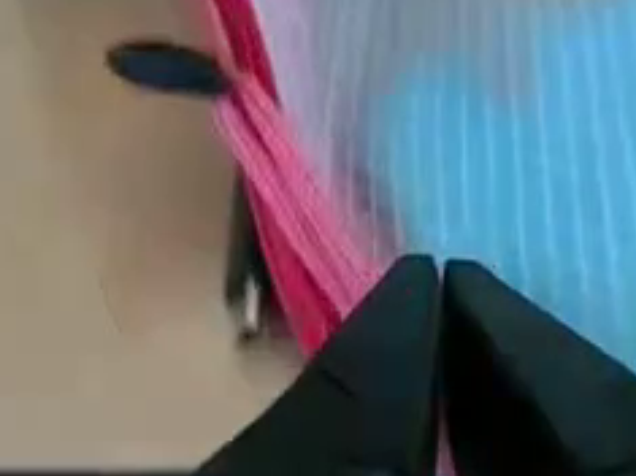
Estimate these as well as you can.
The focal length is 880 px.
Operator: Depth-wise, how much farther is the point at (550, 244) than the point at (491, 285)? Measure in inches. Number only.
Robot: 1.3
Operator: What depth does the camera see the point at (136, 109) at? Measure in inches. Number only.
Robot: 6.1
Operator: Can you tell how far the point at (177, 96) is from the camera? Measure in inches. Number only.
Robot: 6.1
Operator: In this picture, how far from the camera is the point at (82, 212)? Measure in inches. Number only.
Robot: 5.7
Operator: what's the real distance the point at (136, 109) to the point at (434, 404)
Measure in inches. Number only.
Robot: 3.9
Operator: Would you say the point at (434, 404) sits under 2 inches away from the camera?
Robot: no
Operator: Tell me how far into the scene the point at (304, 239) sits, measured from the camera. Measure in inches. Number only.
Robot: 4.9
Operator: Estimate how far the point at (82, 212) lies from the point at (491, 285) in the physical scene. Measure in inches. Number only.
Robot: 3.0
